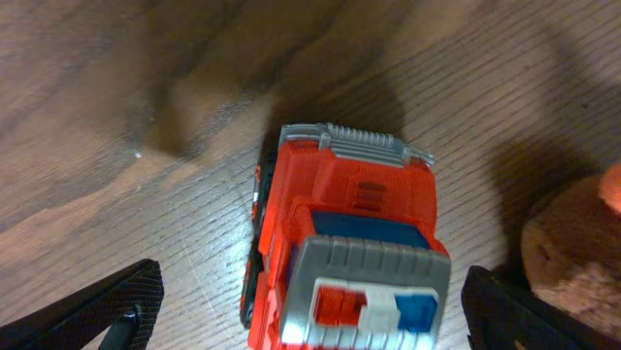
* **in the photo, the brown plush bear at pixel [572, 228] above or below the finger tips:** above
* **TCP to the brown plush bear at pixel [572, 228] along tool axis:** 2.5cm
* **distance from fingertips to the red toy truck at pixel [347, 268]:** 2.6cm
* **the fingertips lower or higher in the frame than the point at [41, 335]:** higher
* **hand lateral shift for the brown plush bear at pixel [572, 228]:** 9.8cm to the right
